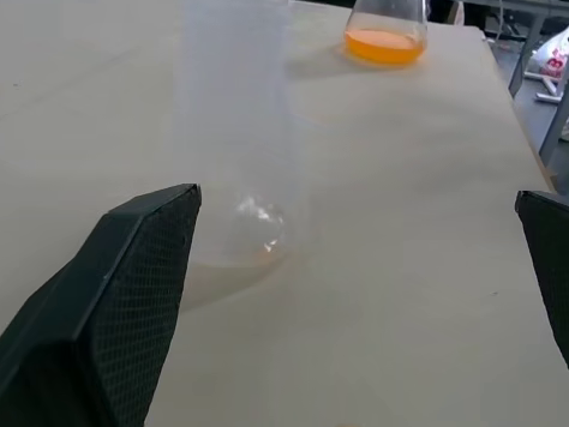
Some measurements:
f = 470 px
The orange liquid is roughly 3.2 cm across.
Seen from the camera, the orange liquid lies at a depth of 49.0 cm.
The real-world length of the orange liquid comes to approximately 8.1 cm.
